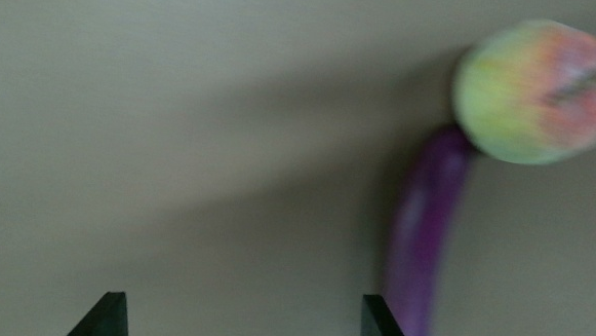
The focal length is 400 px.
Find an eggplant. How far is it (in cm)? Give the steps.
Location: (423, 239)
Edges: (393, 223), (445, 236)
Size in the image = sqrt((445 - 393)^2 + (236 - 223)^2) = 54 px
Real size ≈ 3.4 cm
Distance from the camera = focal length * real size / size in the image = 400 * 3.4 / 54 = 25.2 cm
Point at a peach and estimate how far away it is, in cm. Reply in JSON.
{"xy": [529, 90], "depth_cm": 20.7}
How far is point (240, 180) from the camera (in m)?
0.289
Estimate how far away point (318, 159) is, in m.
0.284
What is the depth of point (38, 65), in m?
0.269
